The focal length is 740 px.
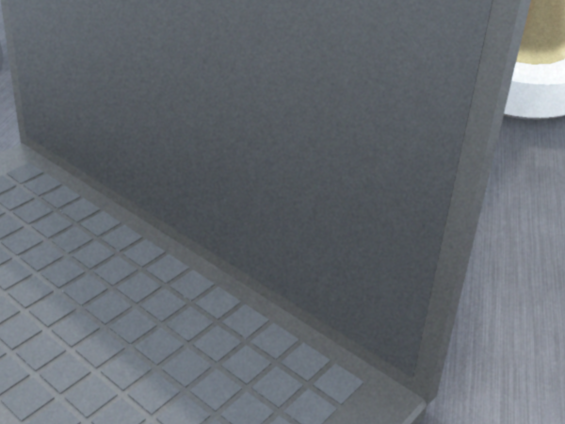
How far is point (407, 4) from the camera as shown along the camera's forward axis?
0.827ft

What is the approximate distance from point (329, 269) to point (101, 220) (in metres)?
0.15

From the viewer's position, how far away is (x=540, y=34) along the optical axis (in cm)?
51.6

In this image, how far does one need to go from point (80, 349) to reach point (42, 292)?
4.6 centimetres

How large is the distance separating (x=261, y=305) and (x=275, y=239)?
3.9 cm

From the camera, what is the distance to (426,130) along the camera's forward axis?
26.7 cm

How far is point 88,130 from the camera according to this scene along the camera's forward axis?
1.400 feet

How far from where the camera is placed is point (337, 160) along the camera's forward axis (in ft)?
0.99

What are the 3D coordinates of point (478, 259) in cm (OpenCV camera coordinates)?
(11.0, 2.7, 41.4)

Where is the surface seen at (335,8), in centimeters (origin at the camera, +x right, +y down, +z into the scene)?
(2.0, -7.6, 27.4)

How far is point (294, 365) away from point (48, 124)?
0.741 ft

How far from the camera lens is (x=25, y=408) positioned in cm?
32.0

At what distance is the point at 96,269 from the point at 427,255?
0.18m

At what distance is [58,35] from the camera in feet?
1.34

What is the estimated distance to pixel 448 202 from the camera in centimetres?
27.3

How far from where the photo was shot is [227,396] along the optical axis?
1.063 feet

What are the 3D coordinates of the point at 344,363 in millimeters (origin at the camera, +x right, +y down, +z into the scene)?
(28, 69, 339)
